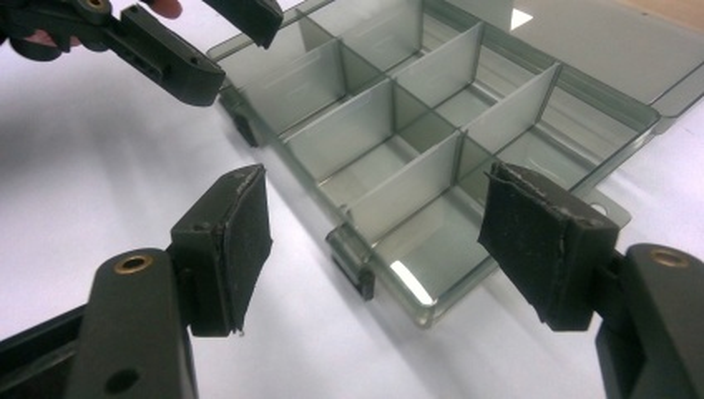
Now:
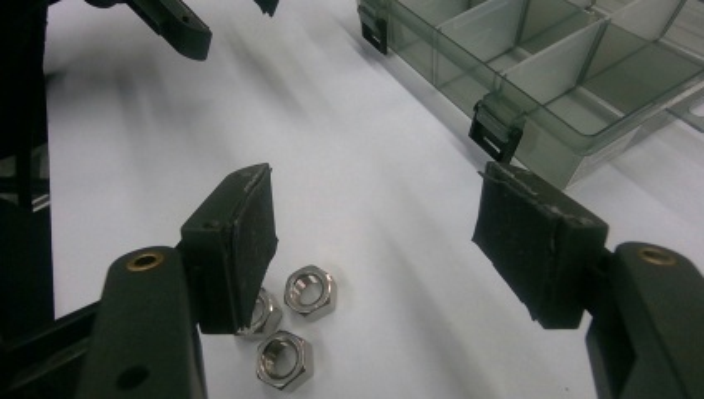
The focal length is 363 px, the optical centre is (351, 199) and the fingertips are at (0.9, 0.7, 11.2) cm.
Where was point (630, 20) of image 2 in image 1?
[489, 127]
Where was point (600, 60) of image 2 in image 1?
[466, 165]
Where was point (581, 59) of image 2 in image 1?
[449, 165]
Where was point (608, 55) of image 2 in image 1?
[472, 159]
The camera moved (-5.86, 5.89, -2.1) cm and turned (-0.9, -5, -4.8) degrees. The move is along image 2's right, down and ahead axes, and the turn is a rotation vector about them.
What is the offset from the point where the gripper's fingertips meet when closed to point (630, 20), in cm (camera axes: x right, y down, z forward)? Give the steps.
In image 1: (489, 127)
Lens distortion: small
Corrected for the turn = (489, 127) rotated by (0.9, 5, 4.8) degrees = (533, 132)
Shift in y = 132 - 20 = 112 px
Pixels from centre = 132 - 199 = -67 px
Depth = (focal length · move down - pixels from centre · move ahead) / shift = (363 · 5.89 - (-67) · (-2.1)) / 112 = (2138.07 - 140.7) / 112 = 1997.37 / 112 = 17.8 cm
Right of the camera ≈ 13.8 cm
Down from the camera ≈ -8.9 cm
Offset = (right, down, depth) - fingertips = (13.8, -8.9, 17.8) - (0.9, 0.7, 11.2) = (12.9, -9.6, 6.6) cm
Between the fingers? no
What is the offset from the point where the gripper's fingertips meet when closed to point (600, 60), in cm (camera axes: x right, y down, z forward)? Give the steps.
In image 1: (466, 165)
Lens distortion: small
Corrected for the turn = (466, 165) rotated by (0.9, 5, 4.8) degrees = (505, 169)
Shift in y = 169 - 60 = 109 px
Pixels from centre = 169 - 199 = -30 px
Depth = (focal length · move down - pixels from centre · move ahead) / shift = (363 · 5.89 - (-30) · (-2.1)) / 109 = (2138.07 - 63) / 109 = 2075.07 / 109 = 19.0 cm
Right of the camera ≈ 13.2 cm
Down from the camera ≈ -7.4 cm
Offset = (right, down, depth) - fingertips = (13.2, -7.4, 19.0) - (0.9, 0.7, 11.2) = (12.3, -8.1, 7.8) cm
Between the fingers? no
